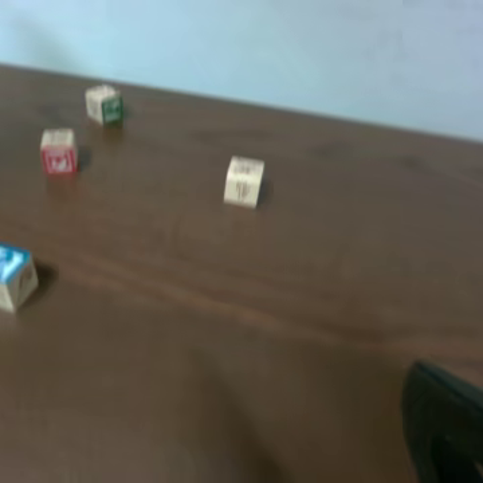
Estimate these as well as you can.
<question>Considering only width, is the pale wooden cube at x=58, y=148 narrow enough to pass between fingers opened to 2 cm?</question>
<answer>No.</answer>
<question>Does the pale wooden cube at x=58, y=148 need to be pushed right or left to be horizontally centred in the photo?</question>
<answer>Right.</answer>
